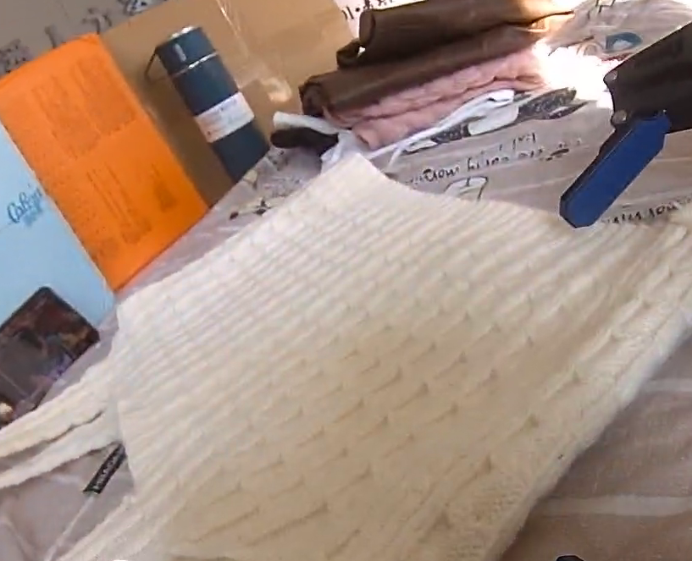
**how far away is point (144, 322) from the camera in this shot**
39.2 centimetres

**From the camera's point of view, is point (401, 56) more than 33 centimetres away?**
yes

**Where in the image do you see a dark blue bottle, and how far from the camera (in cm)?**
(210, 101), 70.7 centimetres

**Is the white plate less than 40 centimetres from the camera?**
not in the image

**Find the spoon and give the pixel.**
can't see any spoon

